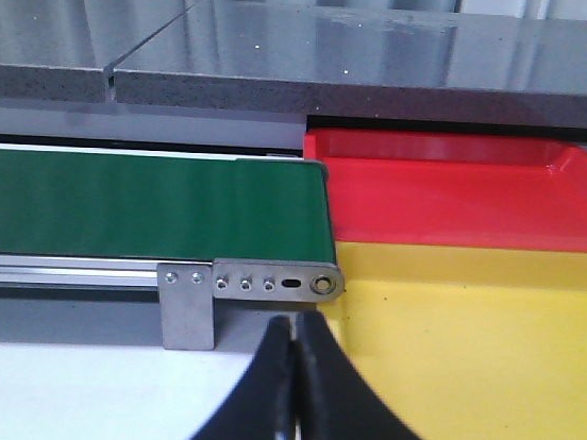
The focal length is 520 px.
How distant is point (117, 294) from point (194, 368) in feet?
0.316

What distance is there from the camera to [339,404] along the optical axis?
0.079m

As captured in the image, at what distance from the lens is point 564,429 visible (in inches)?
12.08

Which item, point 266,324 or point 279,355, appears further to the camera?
point 266,324

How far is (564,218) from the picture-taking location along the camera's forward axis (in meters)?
0.527

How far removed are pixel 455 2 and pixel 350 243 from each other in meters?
0.953

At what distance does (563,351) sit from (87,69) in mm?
526

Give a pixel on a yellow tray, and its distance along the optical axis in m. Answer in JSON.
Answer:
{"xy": [487, 364], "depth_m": 0.348}

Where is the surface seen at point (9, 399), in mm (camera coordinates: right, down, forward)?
(-165, 104, 308)

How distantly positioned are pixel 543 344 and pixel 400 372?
0.109m

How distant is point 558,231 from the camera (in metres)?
0.504

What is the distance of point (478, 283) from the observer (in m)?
0.420

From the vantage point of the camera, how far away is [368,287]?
412mm

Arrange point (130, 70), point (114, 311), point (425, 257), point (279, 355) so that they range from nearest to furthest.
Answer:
1. point (279, 355)
2. point (114, 311)
3. point (425, 257)
4. point (130, 70)

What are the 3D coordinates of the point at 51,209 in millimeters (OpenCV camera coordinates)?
(-166, -7, 360)

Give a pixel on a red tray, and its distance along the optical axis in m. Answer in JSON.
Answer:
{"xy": [466, 197], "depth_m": 0.556}

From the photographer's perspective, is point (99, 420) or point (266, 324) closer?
point (99, 420)

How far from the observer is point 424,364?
1.135 feet

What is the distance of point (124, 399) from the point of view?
1.027 feet
